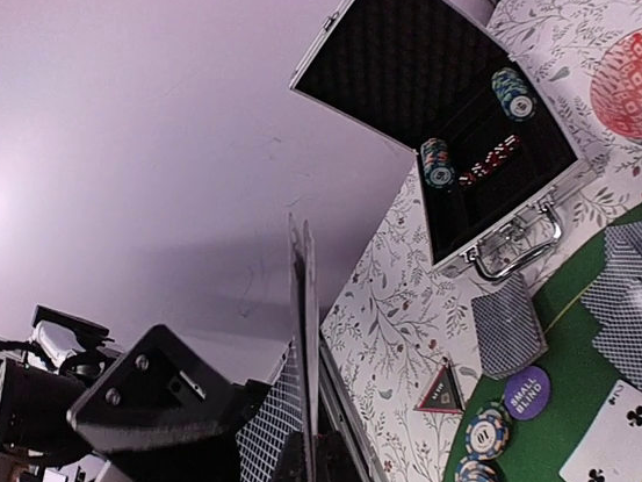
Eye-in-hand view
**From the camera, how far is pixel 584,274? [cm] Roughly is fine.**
28

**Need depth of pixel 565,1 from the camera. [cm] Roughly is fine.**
40

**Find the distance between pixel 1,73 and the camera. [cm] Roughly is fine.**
45

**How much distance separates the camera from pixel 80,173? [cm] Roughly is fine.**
55

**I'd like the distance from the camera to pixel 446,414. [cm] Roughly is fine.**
36

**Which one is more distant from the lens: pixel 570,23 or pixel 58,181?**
pixel 58,181

